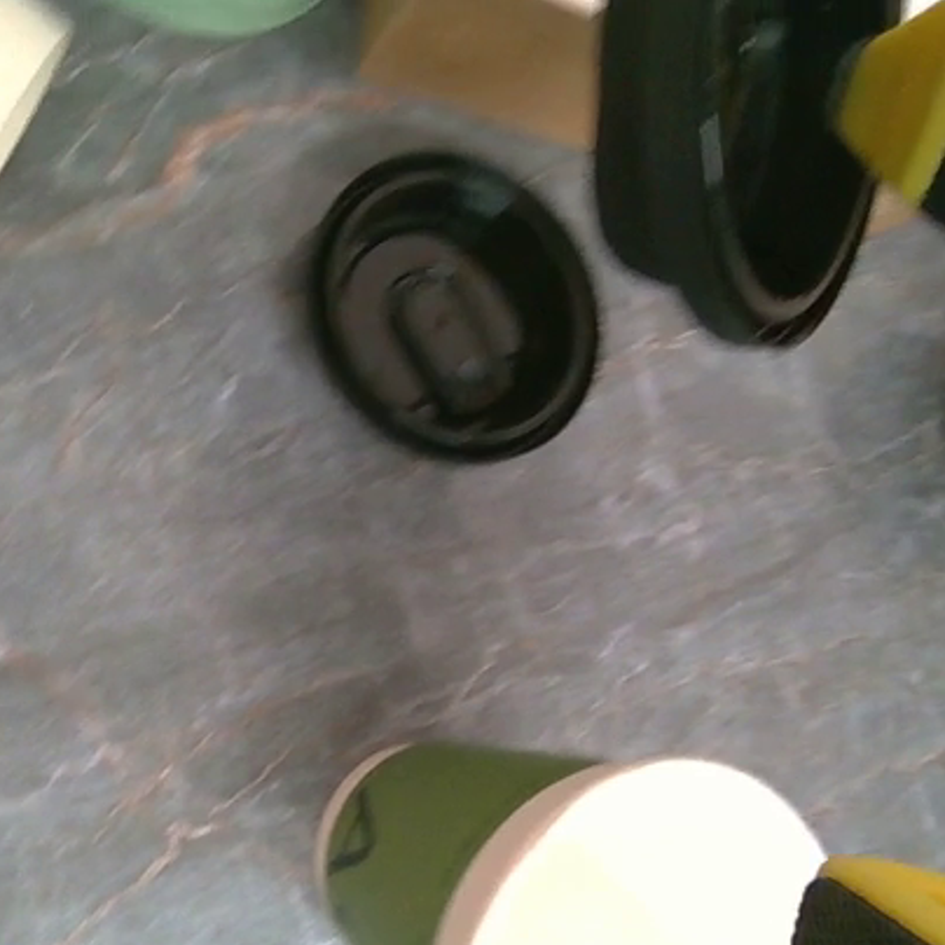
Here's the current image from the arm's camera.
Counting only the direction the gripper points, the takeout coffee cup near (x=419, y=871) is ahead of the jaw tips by 7 cm.
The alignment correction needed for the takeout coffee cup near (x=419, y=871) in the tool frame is 1 cm to the right and 7 cm down.
